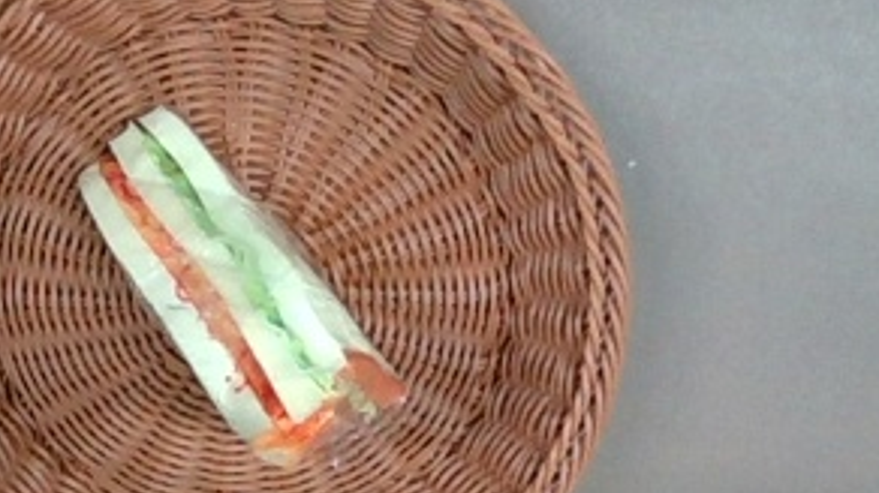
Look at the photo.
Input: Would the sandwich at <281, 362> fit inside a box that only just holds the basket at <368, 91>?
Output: yes
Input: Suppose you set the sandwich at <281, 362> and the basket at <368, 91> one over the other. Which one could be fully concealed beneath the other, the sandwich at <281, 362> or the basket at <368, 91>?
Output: the sandwich
